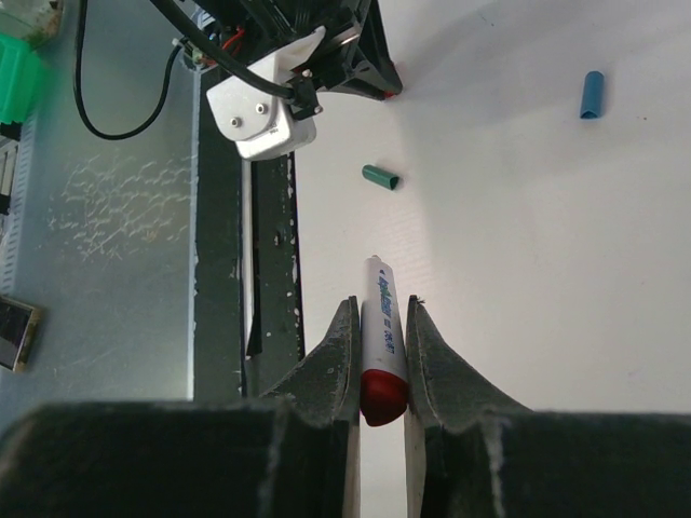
**What's the camera's distance to the point at (306, 290)? Don't use digits.**
thirty-nine centimetres

**What's the camera's distance to the point at (385, 82)? Don't use digits.**
thirty-six centimetres

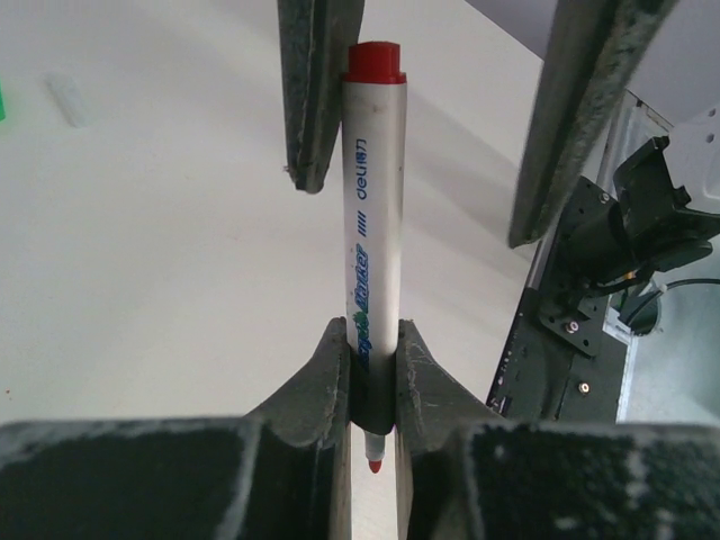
**What's the camera's distance to the point at (647, 150)? Don't use digits.**
thirty-six centimetres

**What's the camera's distance to the point at (383, 493)? Don't use digits.**
thirty-two centimetres

